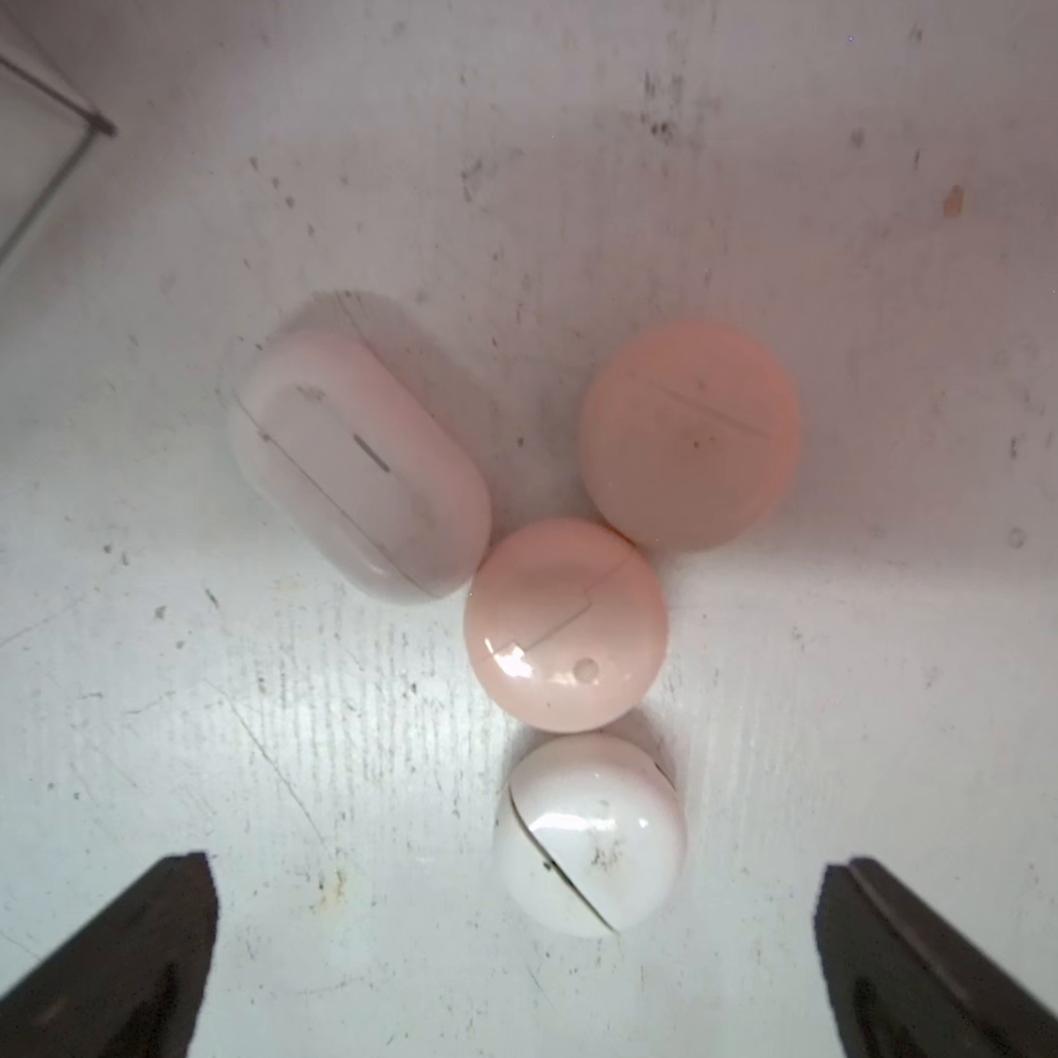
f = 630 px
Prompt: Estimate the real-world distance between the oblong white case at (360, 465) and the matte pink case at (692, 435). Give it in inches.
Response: A string stretched from the oblong white case at (360, 465) to the matte pink case at (692, 435) would measure 2.8 in.

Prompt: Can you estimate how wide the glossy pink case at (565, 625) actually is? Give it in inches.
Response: Side to side, the width of the glossy pink case at (565, 625) is about 1.9 in.

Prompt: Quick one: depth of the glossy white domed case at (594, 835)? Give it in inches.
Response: The depth of the glossy white domed case at (594, 835) is 6.1 in.

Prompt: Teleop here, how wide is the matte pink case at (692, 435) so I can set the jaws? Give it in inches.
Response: The estimated width of the matte pink case at (692, 435) is 1.9 in.

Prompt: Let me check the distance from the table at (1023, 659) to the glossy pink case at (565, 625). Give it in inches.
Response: The real-world distance between the table and the glossy pink case at (565, 625) is approximately 4.8 in.

